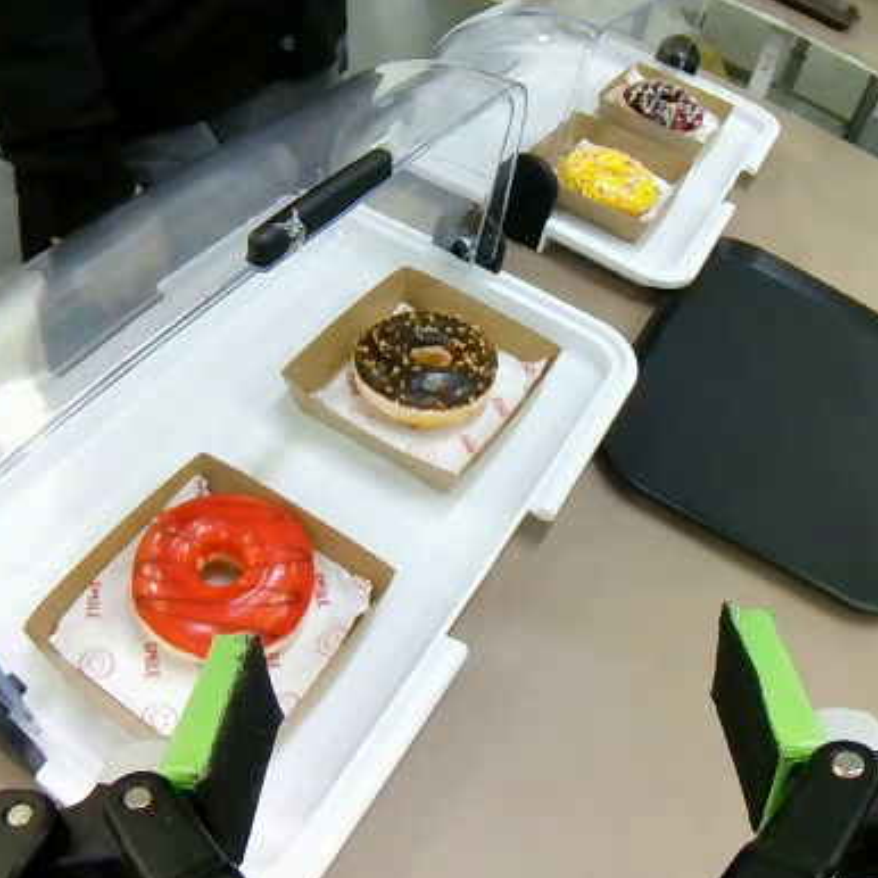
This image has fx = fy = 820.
Input: Which would be the incorrect pick if the instruction was 'take the one on the left in this view', the chocolate donut at 426,367 or the yellow donut at 601,174?
Output: the yellow donut
Input: To keep a tool well away from the yellow donut at 601,174, on which side of the red donut at 253,544 should it wait, left or right in the image?
Output: left
Input: Compared with the chocolate donut at 426,367, which side edge of the frame is the red donut at 253,544 closer to, right or left?
Output: left
